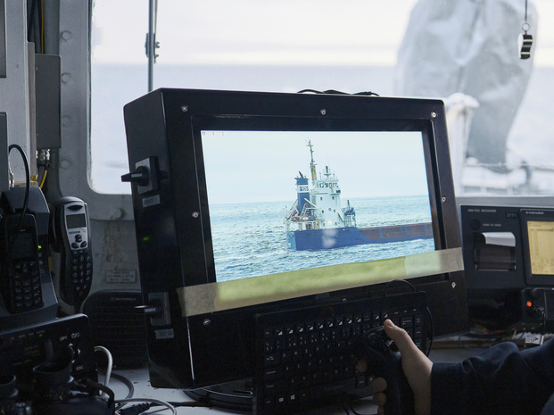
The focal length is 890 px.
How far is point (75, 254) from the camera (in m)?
1.448
